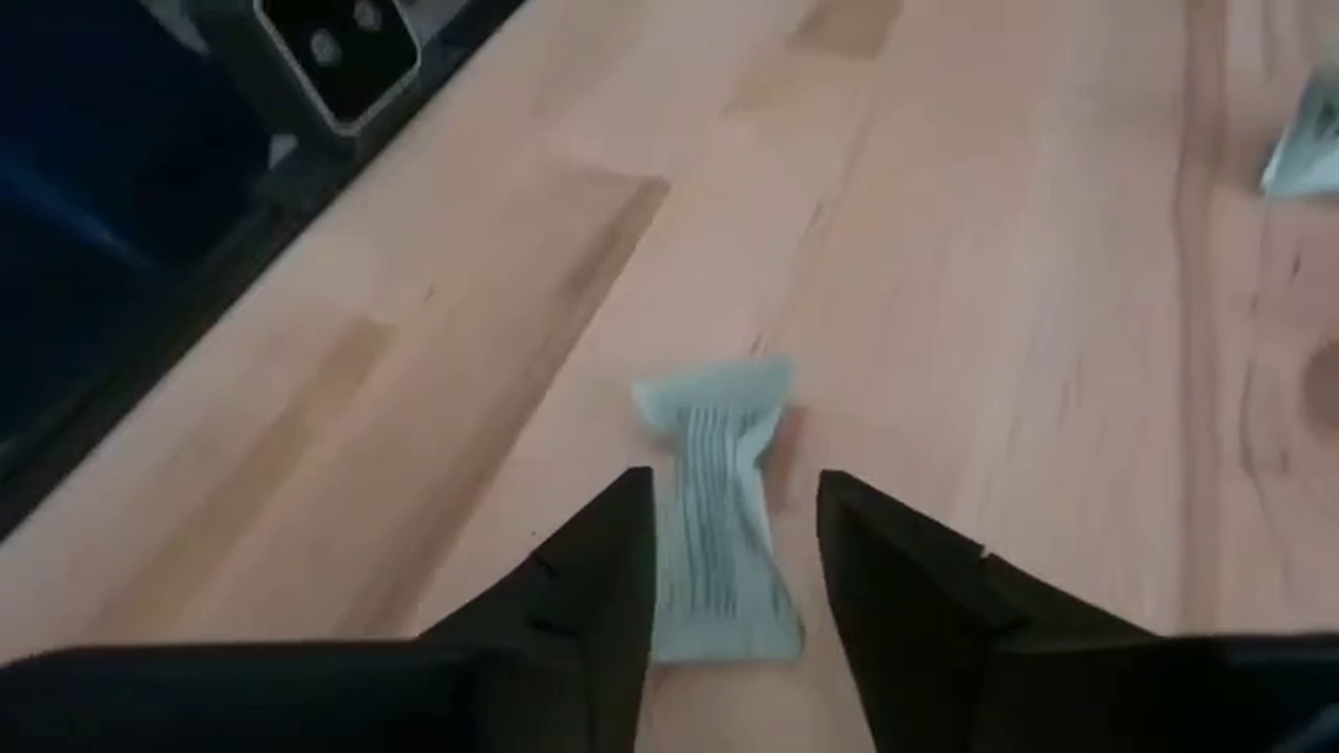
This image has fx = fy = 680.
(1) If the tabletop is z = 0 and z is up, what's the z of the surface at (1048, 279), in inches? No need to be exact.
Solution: 0 inches
